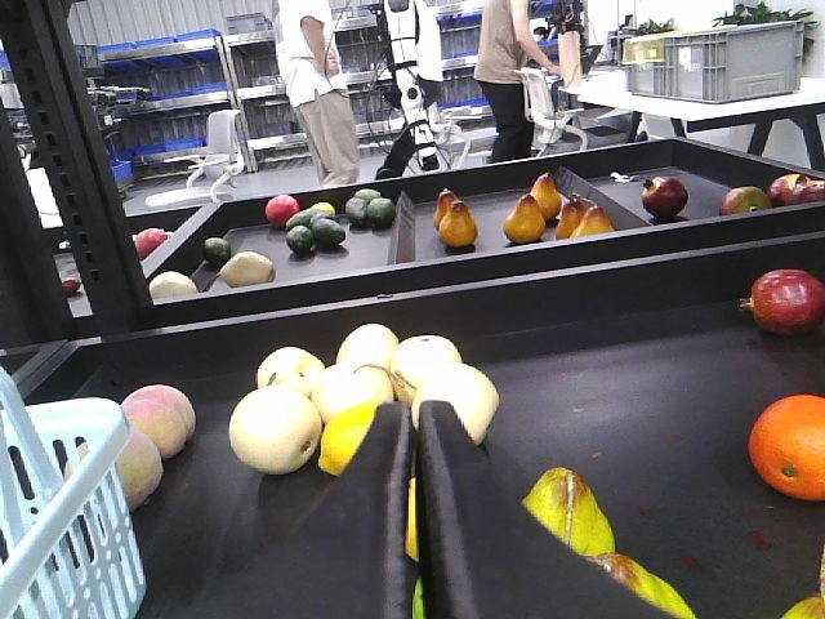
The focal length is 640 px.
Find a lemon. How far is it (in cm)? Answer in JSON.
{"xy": [342, 437], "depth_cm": 57.5}
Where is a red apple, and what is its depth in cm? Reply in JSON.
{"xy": [281, 206], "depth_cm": 153.2}
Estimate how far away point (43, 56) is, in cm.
74.2
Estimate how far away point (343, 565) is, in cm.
6.7
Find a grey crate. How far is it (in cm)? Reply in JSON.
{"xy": [740, 63], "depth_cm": 209.0}
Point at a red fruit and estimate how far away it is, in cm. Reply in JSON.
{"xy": [786, 302], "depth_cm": 70.8}
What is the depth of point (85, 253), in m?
0.820
